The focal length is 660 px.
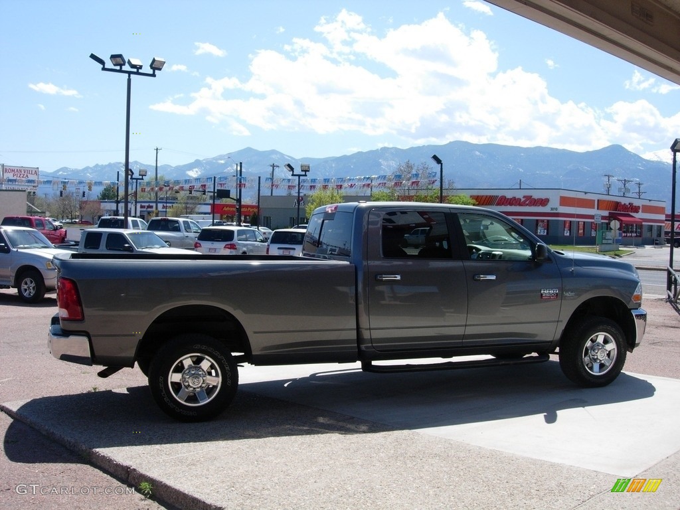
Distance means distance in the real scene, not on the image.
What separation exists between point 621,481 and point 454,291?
2563 millimetres

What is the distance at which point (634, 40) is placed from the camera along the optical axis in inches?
544

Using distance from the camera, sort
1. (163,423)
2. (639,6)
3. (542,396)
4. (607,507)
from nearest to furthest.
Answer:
(607,507)
(163,423)
(542,396)
(639,6)

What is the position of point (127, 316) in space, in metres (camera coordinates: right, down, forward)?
(-1.82, 0.52, 5.63)

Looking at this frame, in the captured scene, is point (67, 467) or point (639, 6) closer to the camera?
point (67, 467)

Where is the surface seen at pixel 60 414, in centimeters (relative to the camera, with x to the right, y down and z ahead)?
(-255, 145, 600)

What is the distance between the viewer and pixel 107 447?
508 cm

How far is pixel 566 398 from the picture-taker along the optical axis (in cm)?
695

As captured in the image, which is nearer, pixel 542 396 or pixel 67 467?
pixel 67 467

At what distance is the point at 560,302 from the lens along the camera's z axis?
282 inches

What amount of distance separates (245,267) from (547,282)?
10.8ft

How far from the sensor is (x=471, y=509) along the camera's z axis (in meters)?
4.01

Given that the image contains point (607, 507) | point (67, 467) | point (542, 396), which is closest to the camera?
point (607, 507)

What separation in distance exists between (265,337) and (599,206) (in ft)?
234

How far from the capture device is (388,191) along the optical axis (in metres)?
55.8

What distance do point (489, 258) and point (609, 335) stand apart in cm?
168

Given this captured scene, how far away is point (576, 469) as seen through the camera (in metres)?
4.74

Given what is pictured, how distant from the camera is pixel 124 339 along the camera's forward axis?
223 inches

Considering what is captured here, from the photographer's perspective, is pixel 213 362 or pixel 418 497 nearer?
pixel 418 497

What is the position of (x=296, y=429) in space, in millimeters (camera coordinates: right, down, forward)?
(-376, 1508, 5707)

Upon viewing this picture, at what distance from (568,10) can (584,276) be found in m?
7.14

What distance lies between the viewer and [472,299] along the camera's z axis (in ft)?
22.1

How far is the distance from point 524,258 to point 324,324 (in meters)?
2.43
